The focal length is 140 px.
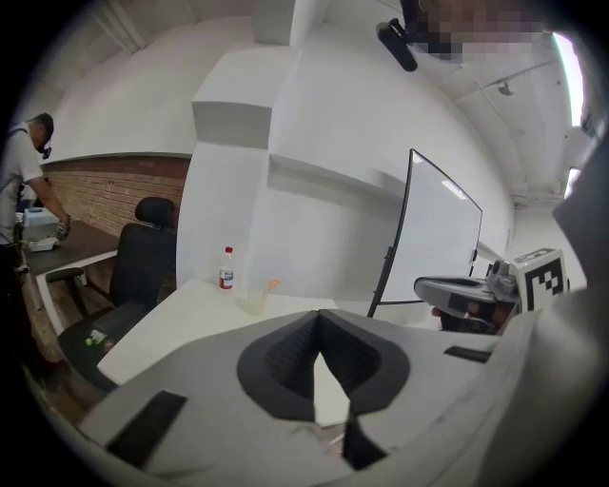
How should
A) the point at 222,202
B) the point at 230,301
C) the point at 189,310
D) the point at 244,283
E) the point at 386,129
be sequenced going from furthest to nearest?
the point at 386,129, the point at 244,283, the point at 222,202, the point at 230,301, the point at 189,310

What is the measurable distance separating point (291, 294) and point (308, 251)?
0.289 metres

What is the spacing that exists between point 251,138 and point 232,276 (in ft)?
1.976

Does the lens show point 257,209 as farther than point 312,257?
No

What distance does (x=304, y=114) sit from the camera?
1.953 feet

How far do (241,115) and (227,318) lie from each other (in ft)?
2.506

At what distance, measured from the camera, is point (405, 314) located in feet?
3.368

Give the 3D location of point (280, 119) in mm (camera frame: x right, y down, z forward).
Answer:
(-134, -584, 565)

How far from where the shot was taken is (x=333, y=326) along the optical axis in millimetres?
83

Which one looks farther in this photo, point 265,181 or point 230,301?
point 265,181

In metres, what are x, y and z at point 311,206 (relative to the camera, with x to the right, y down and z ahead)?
(0.021, -0.191, 0.806)

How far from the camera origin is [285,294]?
0.842 m

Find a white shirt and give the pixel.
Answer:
(22,163)

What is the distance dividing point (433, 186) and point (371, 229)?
45.6 cm

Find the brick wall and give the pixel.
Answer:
(113, 194)

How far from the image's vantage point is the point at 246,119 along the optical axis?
450 millimetres

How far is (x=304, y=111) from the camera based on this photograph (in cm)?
59.2

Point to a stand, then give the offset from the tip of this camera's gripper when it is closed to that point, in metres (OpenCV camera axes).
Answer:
(433, 239), offset (0.709, -0.058, 0.557)

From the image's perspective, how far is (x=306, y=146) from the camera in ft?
2.063

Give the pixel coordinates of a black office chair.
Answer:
(144, 256)

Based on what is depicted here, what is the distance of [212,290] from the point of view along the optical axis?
0.532 m
